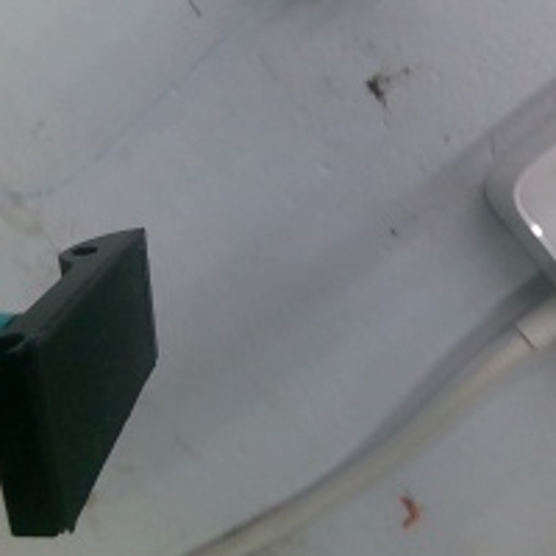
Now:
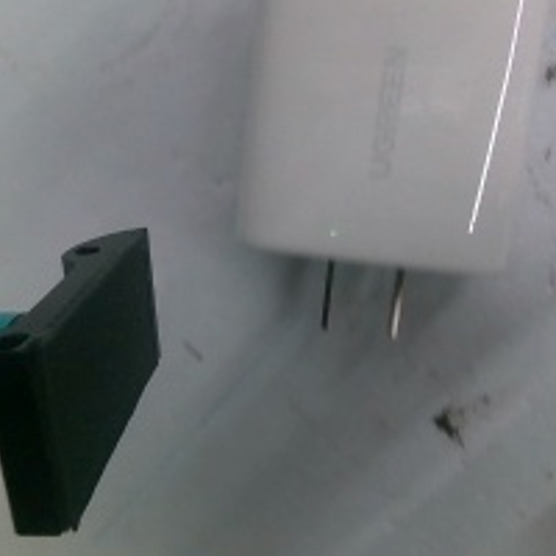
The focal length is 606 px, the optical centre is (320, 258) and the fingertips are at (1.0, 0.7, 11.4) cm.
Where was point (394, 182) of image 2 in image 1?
out of view
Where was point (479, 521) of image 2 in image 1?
[391, 170]
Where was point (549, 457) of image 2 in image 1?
[448, 123]
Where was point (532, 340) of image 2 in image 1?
[447, 27]
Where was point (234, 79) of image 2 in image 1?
out of view
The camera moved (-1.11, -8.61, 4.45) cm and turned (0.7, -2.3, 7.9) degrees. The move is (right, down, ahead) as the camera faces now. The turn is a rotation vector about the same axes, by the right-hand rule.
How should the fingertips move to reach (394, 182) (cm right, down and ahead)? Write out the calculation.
Match in image 1: out of view, so can't triangulate
Depth by eye ~ 9.6 cm
Right of the camera = (x - centre x) * depth / focal length = (394 - 320) * 9.6 / 606 = 1.2 cm
Down from the camera = (y - centre y) * depth / focal length = (182 - 258) * 9.6 / 606 = -1.2 cm
Offset = (right, down, depth) - fingertips = (1.2, -1.2, 9.6) - (1.0, 0.7, 11.4) = (0.2, -1.9, -1.8) cm
Between the fingers? no
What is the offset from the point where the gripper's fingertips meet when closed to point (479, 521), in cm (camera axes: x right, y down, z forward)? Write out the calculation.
Match in image 1: (391, 170)
Lens distortion: small
With the camera's turn undone = (391, 170) rotated by (-0.7, 2.3, -7.9) degrees = (403, 166)
Disparity in y = 166 - 521 = -355 px
Pixels from centre = 166 - 258 = -92 px
Depth = (focal length * move down - pixels from centre * move ahead) / disparity = (606 * (-8.61) - (-92) * 4.45) / (-355) = (-5217.66 - (-409.4)) / (-355) = -4808.26 / (-355) = 13.5 cm
Right of the camera = (x - centre x) * depth / focal length = (479 - 320) * 13.5 / 606 = 3.5 cm
Down from the camera = (y - centre y) * depth / focal length = (521 - 258) * 13.5 / 606 = 5.9 cm
Offset = (right, down, depth) - fingertips = (3.5, 5.9, 13.5) - (1.0, 0.7, 11.4) = (2.5, 5.2, 2.1) cm
Between the fingers? no
